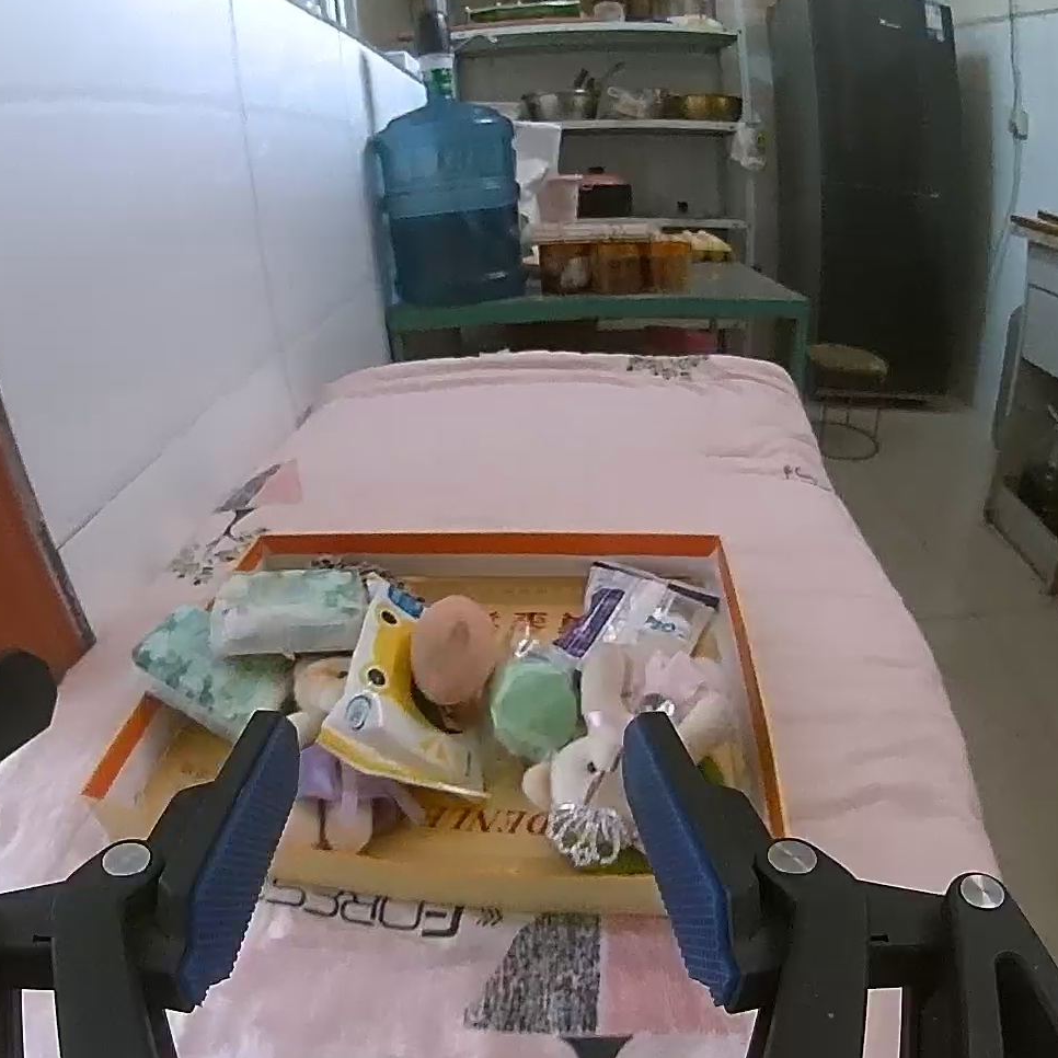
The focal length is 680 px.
1. If something is placed just left of the tan plush @ (x=457, y=643) in the picture, is it on the side of the tan plush @ (x=457, y=643) that faces the orange-rimmed box lid @ (x=736, y=648)?
no
2. To tow the purple dress @ (x=342, y=785) further from the centre of the photo, which side of it should the rope be tied to, right or left?
left
3. Would a gripper starting at the left edge of the image have less or more risk of hitting the purple dress @ (x=342, y=785) than one at the right edge?
more
4. Which side edge, left or right, could the orange-rimmed box lid @ (x=736, y=648) reach only after the longer sideways trip?
left
